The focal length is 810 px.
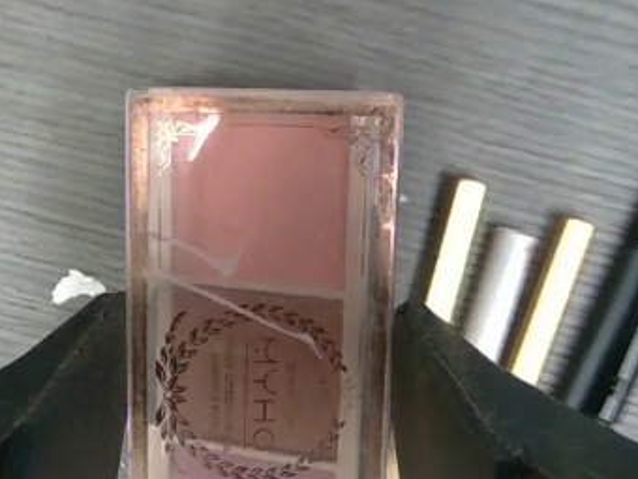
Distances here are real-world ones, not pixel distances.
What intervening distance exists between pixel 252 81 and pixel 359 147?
0.101 ft

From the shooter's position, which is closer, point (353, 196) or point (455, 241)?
point (353, 196)

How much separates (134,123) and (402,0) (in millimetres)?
58

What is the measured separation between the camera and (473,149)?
163 millimetres

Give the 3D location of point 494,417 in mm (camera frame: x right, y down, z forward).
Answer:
(19, 20, 91)

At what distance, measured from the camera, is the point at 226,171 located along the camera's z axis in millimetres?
140

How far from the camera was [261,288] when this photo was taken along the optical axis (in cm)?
14.1

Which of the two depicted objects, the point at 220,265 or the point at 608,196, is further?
the point at 608,196

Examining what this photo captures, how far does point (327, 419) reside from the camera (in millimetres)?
144

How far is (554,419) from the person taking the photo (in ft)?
0.303

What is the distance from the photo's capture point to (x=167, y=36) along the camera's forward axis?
15.5cm

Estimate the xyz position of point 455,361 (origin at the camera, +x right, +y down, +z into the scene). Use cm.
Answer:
(1.8, 1.6, 11.0)

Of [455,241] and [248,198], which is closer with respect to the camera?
[248,198]

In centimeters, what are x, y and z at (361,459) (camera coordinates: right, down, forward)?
(0.7, 3.9, 14.6)

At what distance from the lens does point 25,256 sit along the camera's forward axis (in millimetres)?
159

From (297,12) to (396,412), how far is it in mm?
79

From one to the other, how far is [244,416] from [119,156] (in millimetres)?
56

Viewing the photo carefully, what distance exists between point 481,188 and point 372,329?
0.131ft

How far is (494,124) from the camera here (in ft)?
0.533

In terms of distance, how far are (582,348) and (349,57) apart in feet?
0.249

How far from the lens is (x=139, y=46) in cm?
15.5
